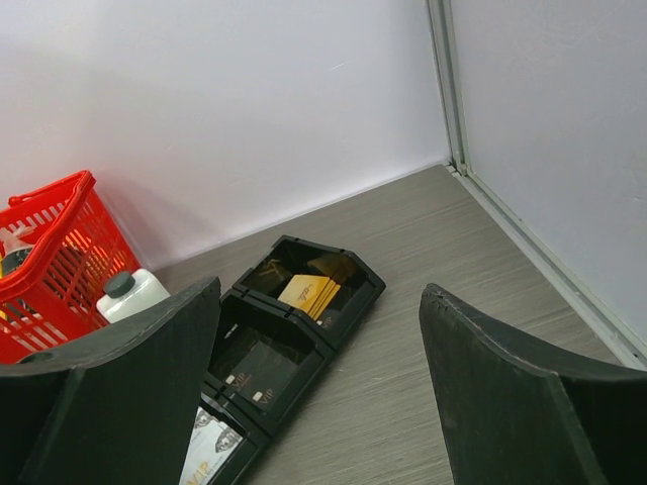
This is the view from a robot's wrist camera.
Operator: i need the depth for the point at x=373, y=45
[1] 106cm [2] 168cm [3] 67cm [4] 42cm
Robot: 3
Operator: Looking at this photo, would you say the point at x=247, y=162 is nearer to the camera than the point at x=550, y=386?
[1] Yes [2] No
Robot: 2
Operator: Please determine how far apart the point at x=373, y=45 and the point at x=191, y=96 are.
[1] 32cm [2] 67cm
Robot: 1
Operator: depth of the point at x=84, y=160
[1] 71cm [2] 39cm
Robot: 1
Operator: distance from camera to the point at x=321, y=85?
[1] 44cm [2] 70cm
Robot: 2
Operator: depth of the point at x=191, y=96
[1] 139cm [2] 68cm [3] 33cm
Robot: 2
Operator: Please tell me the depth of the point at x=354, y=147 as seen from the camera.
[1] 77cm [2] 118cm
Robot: 1
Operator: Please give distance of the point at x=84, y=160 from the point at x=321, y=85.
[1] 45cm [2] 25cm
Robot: 1
